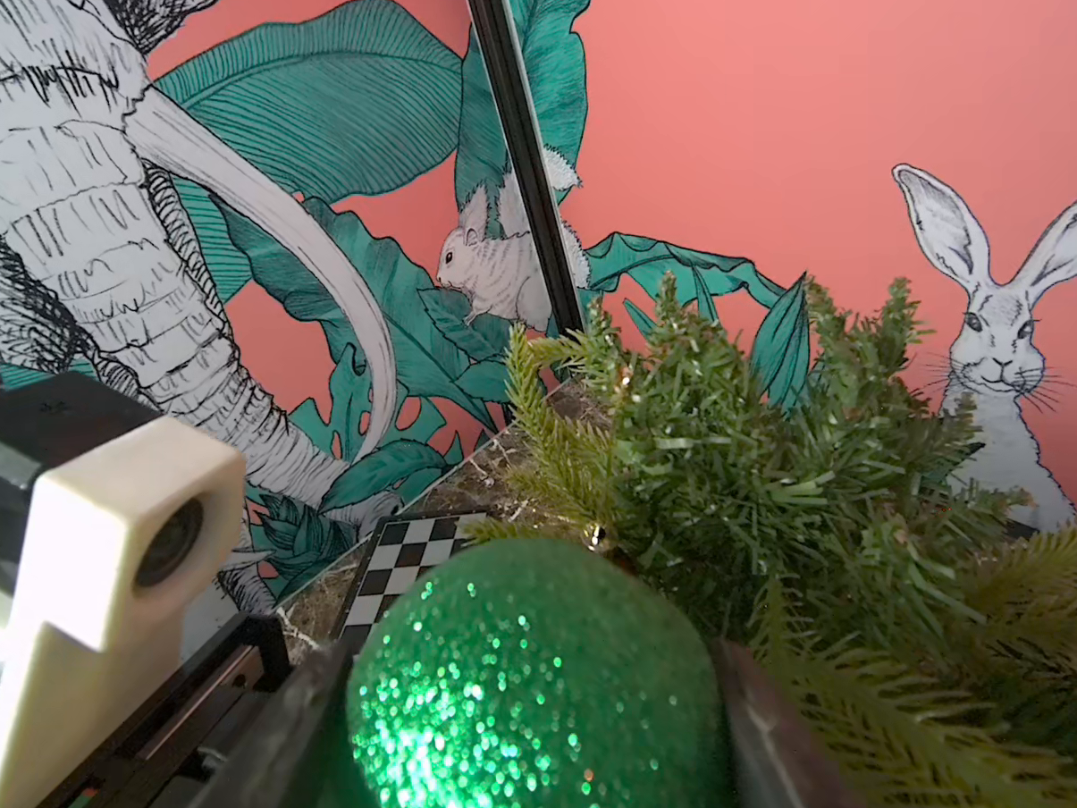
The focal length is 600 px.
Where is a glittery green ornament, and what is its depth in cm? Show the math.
Location: (534, 698)
Opposite edges: (348, 700), (720, 700)
Size in pixels = 720 - 348 = 372 px
Real size ~ 4.6 cm
Distance = focal length * real size / size in pixels = 600 * 4.6 / 372 = 7.4 cm
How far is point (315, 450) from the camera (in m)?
0.725
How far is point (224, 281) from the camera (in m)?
0.618
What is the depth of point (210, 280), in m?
0.611
